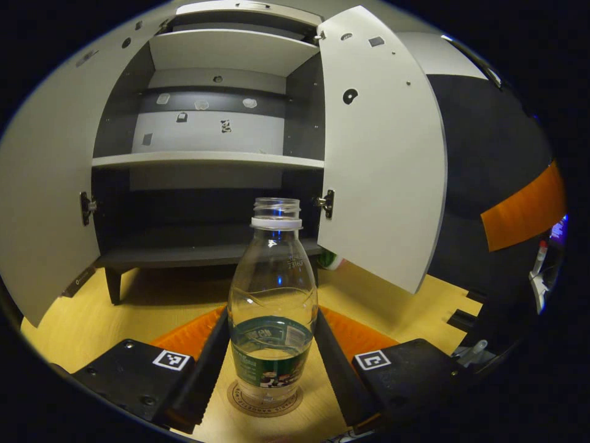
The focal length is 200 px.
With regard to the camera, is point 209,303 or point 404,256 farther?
point 209,303

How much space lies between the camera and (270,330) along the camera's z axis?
3.99 inches

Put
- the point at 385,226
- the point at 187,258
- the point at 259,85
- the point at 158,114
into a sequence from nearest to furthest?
the point at 385,226 → the point at 187,258 → the point at 158,114 → the point at 259,85

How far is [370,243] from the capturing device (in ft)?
0.974

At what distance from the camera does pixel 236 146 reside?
552 mm

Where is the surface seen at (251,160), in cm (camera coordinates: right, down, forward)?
(-7.3, -11.9, 31.9)

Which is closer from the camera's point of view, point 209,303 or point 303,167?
point 209,303

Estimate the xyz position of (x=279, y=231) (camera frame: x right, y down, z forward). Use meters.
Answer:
(-0.009, 0.007, 0.117)

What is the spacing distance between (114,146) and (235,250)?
16.03 inches

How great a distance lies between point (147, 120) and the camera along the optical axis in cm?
38.8

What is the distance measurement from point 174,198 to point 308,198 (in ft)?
1.237

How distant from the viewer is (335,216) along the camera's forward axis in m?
0.367

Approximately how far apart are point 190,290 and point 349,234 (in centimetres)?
36.4

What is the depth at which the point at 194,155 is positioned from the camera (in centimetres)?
26.9

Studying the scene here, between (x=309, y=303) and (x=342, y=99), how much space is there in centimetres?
39.2

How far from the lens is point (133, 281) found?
1.117 feet

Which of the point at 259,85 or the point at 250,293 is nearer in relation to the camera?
the point at 250,293

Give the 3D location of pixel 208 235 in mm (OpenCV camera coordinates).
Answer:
(-204, 39, 429)

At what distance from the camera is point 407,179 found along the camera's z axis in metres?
0.230

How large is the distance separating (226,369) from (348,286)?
1.225 ft

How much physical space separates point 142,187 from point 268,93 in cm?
53.8

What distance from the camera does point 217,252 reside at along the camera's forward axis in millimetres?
352

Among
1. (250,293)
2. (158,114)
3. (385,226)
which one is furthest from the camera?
(158,114)
